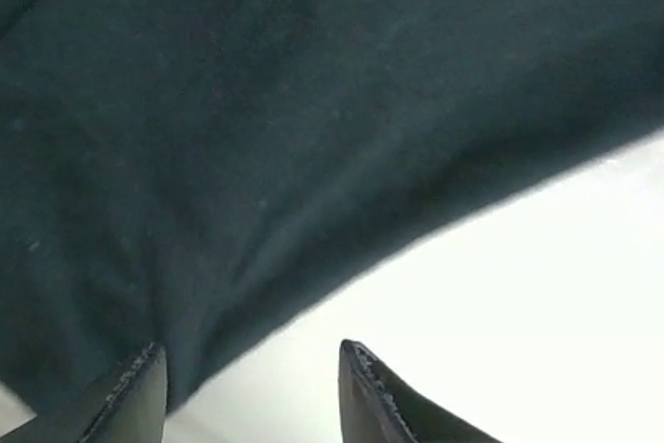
### Question for the scene: gripper goes 8.5cm ahead in its facing direction — is the black cloth at (x=205, y=97) still beyond it?
No.

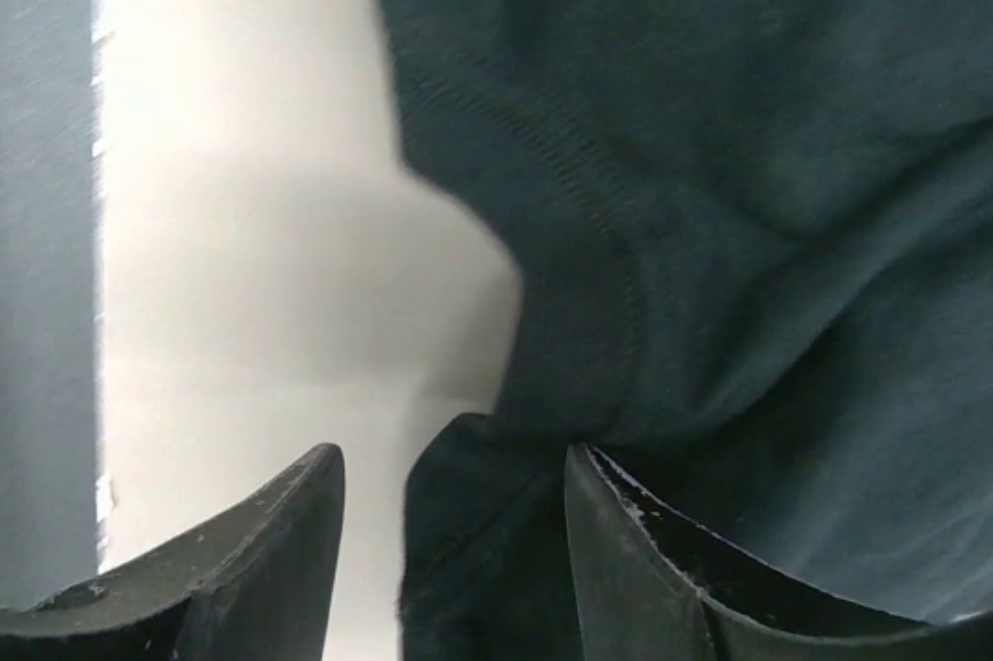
### Question for the scene: gripper goes 5cm ahead in its facing direction — is the black t-shirt at (x=768, y=187) still beyond it?
No.

